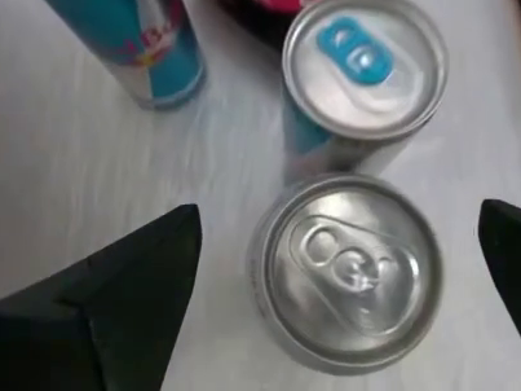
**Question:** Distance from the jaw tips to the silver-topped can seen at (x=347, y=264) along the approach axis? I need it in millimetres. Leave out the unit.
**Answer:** 14

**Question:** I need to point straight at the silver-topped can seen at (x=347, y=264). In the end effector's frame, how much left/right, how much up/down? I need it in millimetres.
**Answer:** 5 right and 21 down

